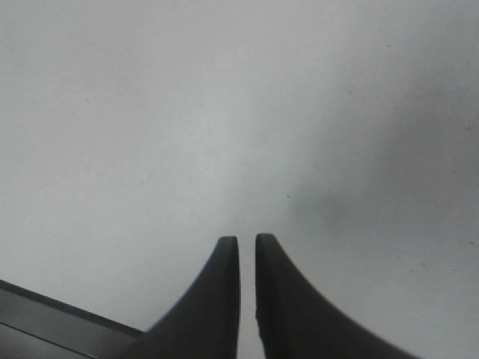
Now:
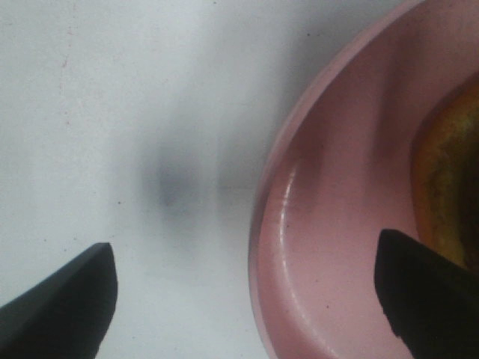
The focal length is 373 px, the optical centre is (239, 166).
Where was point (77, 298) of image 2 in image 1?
on the gripper
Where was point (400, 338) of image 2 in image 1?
on the gripper
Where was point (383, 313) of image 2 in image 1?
on the gripper
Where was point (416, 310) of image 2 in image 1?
on the gripper
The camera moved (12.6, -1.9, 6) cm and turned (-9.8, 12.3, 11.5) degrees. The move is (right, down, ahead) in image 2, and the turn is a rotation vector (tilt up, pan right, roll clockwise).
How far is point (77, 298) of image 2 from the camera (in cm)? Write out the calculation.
Match in image 1: it moves with the camera, so can't triangulate
Depth by eye ≈ 9.8 cm
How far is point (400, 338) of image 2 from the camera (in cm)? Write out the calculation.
Match in image 1: it moves with the camera, so can't triangulate
Depth by eye ≈ 10.2 cm
